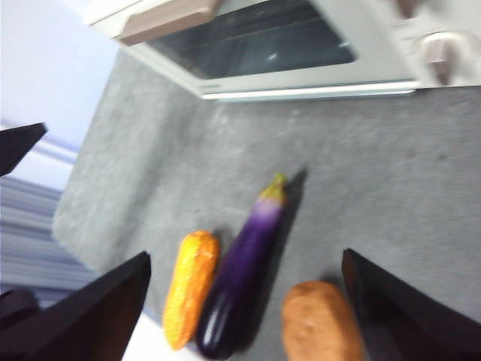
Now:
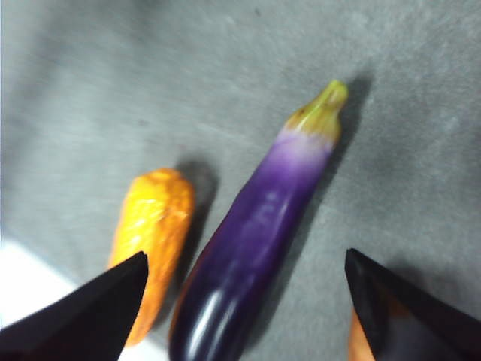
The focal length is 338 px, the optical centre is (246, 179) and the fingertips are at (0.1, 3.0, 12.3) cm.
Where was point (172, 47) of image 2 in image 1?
[213, 168]
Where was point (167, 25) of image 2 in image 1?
[211, 157]
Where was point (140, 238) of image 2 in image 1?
[184, 269]
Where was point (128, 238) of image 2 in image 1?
[178, 271]
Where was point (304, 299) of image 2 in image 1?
[278, 307]
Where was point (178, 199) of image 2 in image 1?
[206, 245]
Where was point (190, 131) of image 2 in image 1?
[220, 212]
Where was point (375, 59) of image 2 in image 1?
[307, 161]
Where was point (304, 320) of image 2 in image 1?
[278, 321]
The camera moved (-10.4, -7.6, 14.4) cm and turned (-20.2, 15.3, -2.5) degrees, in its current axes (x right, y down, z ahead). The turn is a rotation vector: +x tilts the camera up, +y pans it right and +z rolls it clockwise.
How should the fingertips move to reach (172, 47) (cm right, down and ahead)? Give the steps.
In image 1: (213, 168)
Lens distortion: small
Without the rotation = (213, 168) rotated by (20.2, -15.3, 2.5) degrees = (113, 32)
Shift in x = 113 - 172 = -59 px
Pixels from centre = 113 - 246 = -133 px
Depth = (focal length * move right - pixels from centre * move ahead) / shift = (338 * (-10.4) - (-133) * 14.4) / (-59) = (-3515.2 - (-1915.2)) / (-59) = -1600 / (-59) = 27.1 cm
Right of the camera = (x - centre x) * depth / focal length = (172 - 246) * 27.1 / 338 = -5.9 cm
Down from the camera = (y - centre y) * depth / focal length = (47 - 179) * 27.1 / 338 = -10.6 cm
Offset = (right, down, depth) - fingertips = (-5.9, -10.6, 27.1) - (0.1, 3.0, 12.3) = (-6.0, -13.6, 14.8) cm
Would closing now pinch that exact spot? no
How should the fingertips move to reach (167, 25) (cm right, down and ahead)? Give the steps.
In image 1: (211, 157)
Lens distortion: small
Without the rotation = (211, 157) rotated by (20.2, -15.3, 2.5) degrees = (110, 18)
Shift in x = 110 - 167 = -57 px
Pixels from centre = 110 - 246 = -136 px
Depth = (focal length * move right - pixels from centre * move ahead) / shift = (338 * (-10.4) - (-136) * 14.4) / (-57) = (-3515.2 - (-1958.4)) / (-57) = -1556.8 / (-57) = 27.3 cm
Right of the camera = (x - centre x) * depth / focal length = (167 - 246) * 27.3 / 338 = -6.4 cm
Down from the camera = (y - centre y) * depth / focal length = (25 - 179) * 27.3 / 338 = -12.4 cm
Offset = (right, down, depth) - fingertips = (-6.4, -12.4, 27.3) - (0.1, 3.0, 12.3) = (-6.5, -15.4, 15.0) cm
Would closing now pinch that exact spot? no
